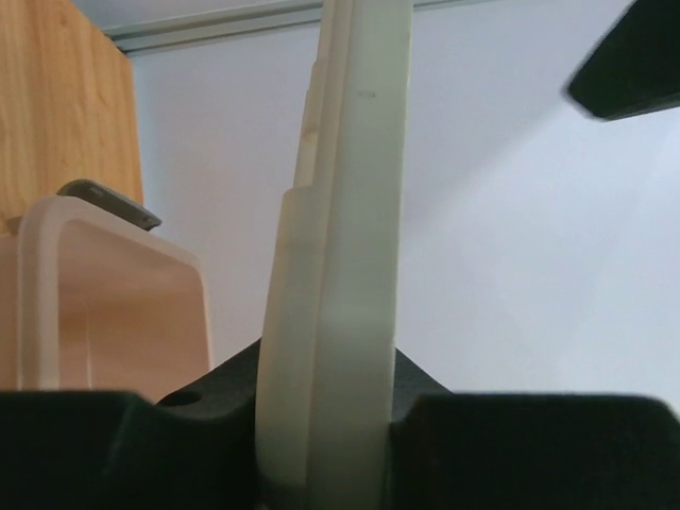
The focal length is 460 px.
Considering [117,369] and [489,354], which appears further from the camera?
[489,354]

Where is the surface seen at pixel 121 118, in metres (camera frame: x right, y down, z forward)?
(-0.289, -0.181, 0.605)

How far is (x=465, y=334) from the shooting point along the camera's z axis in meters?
0.617

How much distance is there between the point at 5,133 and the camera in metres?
0.393

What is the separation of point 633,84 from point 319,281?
8.1cm

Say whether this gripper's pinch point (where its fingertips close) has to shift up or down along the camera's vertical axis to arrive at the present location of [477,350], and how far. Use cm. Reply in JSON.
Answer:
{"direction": "down", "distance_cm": 11.0}

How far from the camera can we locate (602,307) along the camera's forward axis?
604 mm

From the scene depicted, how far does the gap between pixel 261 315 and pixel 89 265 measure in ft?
1.103

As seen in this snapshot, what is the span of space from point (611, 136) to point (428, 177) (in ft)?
0.840

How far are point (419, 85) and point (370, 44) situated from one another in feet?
2.049

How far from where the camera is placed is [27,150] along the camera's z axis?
416 millimetres

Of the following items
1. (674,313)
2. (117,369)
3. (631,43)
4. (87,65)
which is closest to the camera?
(631,43)

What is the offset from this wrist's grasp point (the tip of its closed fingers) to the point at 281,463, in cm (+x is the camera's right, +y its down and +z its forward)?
(-0.4, 0.7, -9.3)

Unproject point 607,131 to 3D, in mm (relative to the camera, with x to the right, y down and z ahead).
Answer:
(368, -170, 618)

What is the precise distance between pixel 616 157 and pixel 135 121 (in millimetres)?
668

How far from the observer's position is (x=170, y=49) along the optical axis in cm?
67.7

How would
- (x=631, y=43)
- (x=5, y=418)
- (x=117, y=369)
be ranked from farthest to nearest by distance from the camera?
(x=117, y=369), (x=631, y=43), (x=5, y=418)

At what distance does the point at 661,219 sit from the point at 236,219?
0.582 meters

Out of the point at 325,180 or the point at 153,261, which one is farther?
the point at 153,261

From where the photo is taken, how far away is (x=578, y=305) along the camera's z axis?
0.607 m

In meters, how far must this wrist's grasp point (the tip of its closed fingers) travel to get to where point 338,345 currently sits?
0.094

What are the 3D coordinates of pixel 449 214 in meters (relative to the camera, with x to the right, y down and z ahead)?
(0.152, -0.057, 0.630)

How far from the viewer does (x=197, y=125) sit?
2.185 ft

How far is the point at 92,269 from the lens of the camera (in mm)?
328

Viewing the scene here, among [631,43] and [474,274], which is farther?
[474,274]

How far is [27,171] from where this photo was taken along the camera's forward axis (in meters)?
0.412

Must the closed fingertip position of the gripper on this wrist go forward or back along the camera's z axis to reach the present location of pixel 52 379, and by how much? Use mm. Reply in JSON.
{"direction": "forward", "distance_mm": 51}
